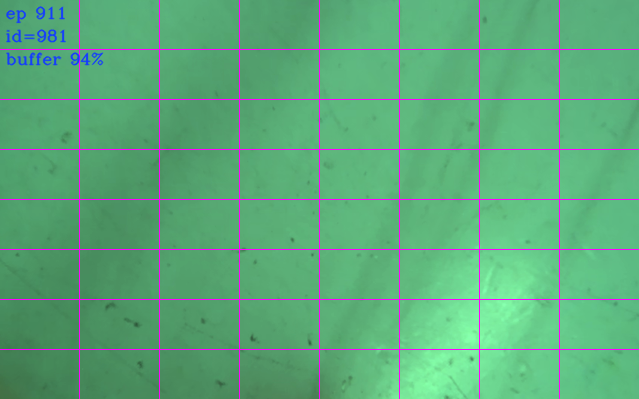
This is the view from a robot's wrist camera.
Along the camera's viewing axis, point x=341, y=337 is 11 cm out.
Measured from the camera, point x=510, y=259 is 11 cm away.
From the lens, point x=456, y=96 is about 11 cm away.
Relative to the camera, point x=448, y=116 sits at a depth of 11 cm.
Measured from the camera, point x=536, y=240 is 11 cm away.
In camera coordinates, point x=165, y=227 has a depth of 10 cm.
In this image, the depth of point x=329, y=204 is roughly 10 cm.
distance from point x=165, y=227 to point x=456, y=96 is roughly 6 cm
